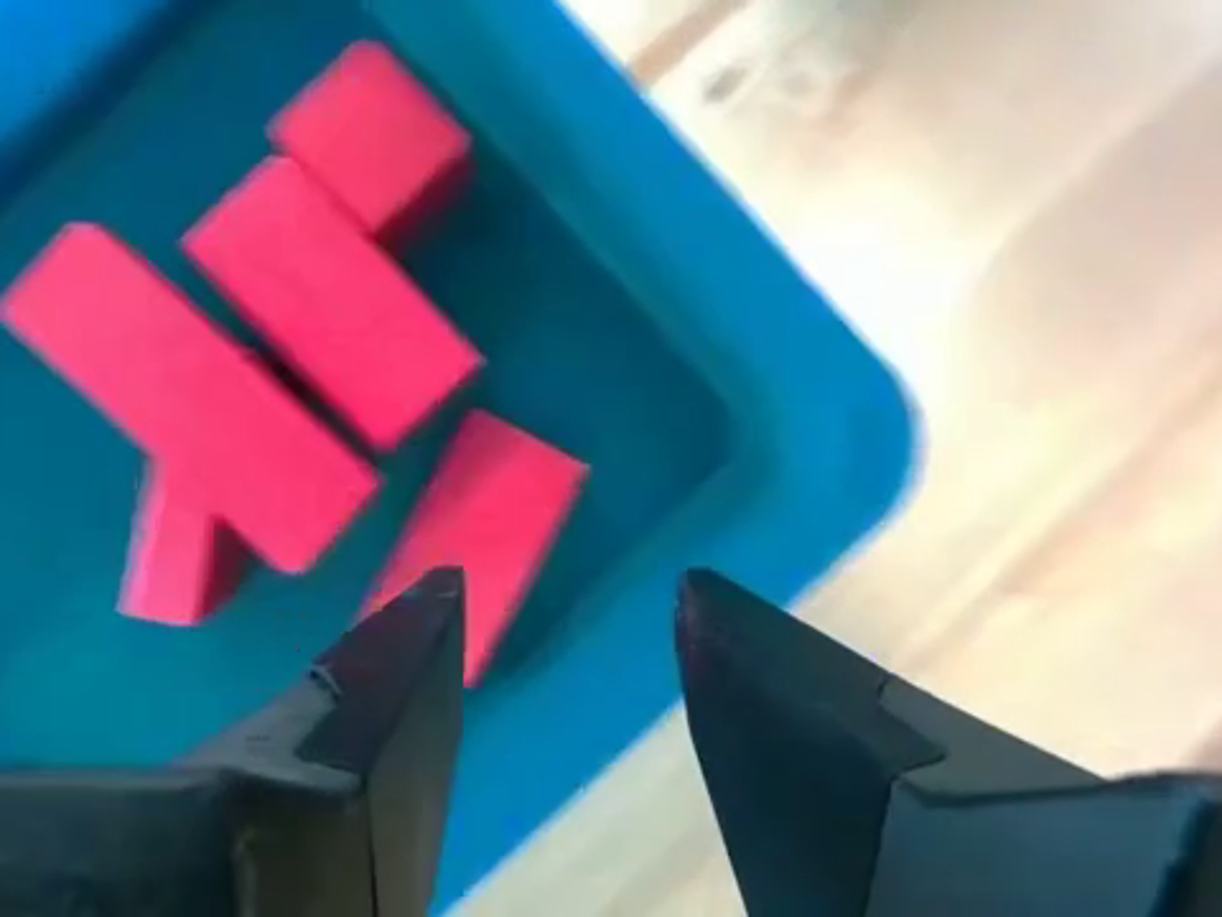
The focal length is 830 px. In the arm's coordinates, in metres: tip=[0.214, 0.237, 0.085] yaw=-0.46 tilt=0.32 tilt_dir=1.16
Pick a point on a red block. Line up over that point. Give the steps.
Red block: at (500, 495)
Where the gripper would land: (561, 540)
Gap right in the image ≈ -0.014 m
Gap up in the image ≈ 0.010 m
Image right, in the arm's axes = (cos(yaw), sin(yaw)) = (cos(-0.46), sin(-0.46)) = (0.896, -0.444)
Image up, in the arm's axes = (-sin(yaw), cos(yaw)) = (0.444, 0.896)
Move = gap right × image right + gap up × image up = -0.014 × (0.896, -0.444) + 0.010 × (0.444, 0.896) = (-0.008, 0.015) m
Goal = tip + move = (0.214, 0.237) + (-0.008, 0.015) = (0.206, 0.252) m
Length of the move = √((-0.008)² + 0.015²) = 0.017 m
Lined up before moving (within 0.02 m)? 0.017 < 0.02, so yes
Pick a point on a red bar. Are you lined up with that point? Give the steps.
Red bar: at (189, 559)
Where the gripper would land: (561, 540)
Gap right in the image ≈ -0.078 m
Gap up in the image ≈ -0.002 m
Image right, in the arm's axes = (cos(yaw), sin(yaw)) = (cos(-0.46), sin(-0.46)) = (0.896, -0.444)
Image up, in the arm's axes = (-sin(yaw), cos(yaw)) = (0.444, 0.896)
Move = gap right × image right + gap up × image up = -0.078 × (0.896, -0.444) + (-0.002) × (0.444, 0.896) = (-0.071, 0.033) m
Goal = tip + move = (0.214, 0.237) + (-0.071, 0.033) = (0.143, 0.270) m
Length of the move = √((-0.071)² + 0.033²) = 0.078 m
Lined up (within 0.02 m)? 0.078 ≥ 0.02, so no
